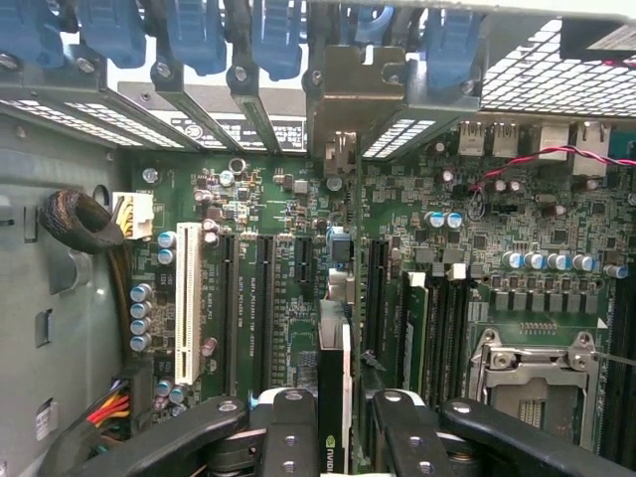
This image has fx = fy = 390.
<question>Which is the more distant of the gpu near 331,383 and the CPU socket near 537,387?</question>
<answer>the CPU socket</answer>
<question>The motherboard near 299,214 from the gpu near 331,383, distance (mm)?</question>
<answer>114 mm</answer>
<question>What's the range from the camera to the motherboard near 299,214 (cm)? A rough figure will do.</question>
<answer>22 cm</answer>
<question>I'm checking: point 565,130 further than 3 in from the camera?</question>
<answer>yep</answer>
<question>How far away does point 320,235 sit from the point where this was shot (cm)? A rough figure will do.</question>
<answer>22 cm</answer>
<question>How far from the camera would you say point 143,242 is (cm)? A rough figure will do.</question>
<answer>21 cm</answer>
